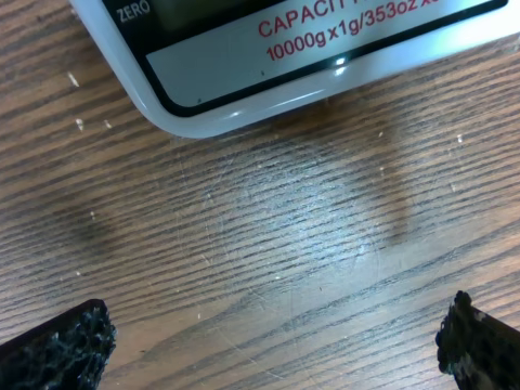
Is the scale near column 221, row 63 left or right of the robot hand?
left
